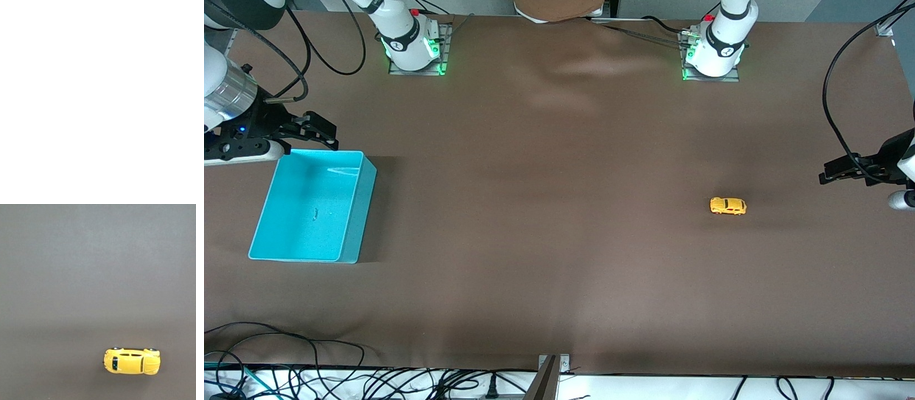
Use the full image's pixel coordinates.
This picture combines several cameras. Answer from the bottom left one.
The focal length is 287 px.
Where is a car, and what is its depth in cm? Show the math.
Position in the image: (132, 362)
Edges: (103, 360), (160, 362)
Apparent span = √((160 - 103)² + (362 - 360)²) = 57 px
True span ≈ 10.5 cm
Depth = focal length · true span / apparent span = 287 · 10.5 / 57 = 52.9 cm
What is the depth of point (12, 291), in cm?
52.2
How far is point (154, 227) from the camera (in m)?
0.51
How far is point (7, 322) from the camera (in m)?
0.53
